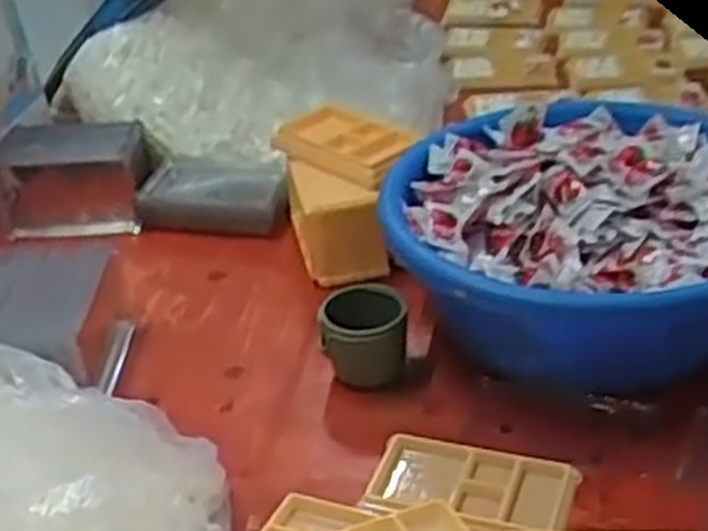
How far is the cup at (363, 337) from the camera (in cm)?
80.0
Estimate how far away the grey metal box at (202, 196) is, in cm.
102.7
